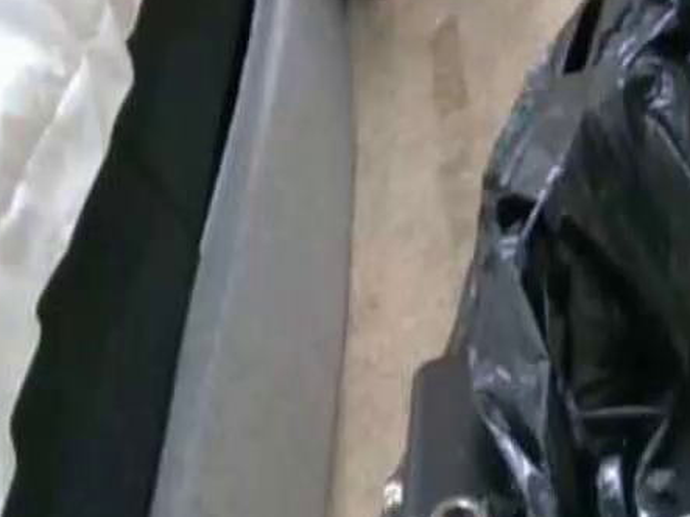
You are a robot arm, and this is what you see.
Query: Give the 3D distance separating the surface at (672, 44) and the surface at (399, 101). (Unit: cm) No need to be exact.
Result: 99 cm
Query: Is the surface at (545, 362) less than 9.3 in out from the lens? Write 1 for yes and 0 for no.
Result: 1
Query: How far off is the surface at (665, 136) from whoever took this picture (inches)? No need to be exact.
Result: 5 in
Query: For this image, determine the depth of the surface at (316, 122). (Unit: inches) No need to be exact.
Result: 39 in
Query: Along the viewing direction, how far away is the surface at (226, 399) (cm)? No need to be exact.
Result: 63 cm
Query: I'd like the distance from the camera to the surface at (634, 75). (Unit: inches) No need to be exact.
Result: 5 in
